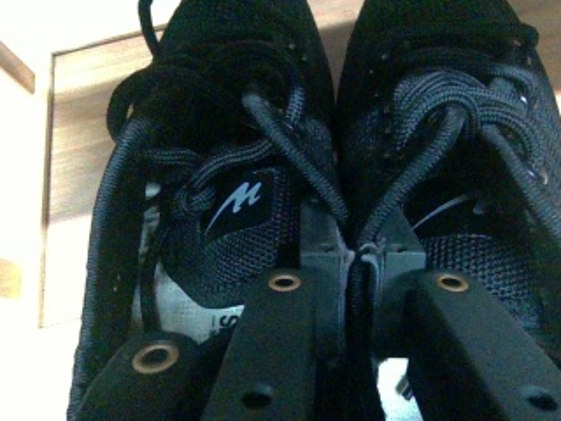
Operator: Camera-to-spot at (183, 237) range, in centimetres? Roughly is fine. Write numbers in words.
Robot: Eleven centimetres.
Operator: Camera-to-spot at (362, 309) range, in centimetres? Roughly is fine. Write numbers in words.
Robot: Eight centimetres.
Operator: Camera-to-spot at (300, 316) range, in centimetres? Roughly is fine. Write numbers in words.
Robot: Six centimetres.
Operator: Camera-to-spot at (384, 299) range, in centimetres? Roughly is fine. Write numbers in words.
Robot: Eight centimetres.
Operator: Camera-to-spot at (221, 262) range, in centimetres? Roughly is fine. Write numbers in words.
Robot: Ten centimetres.
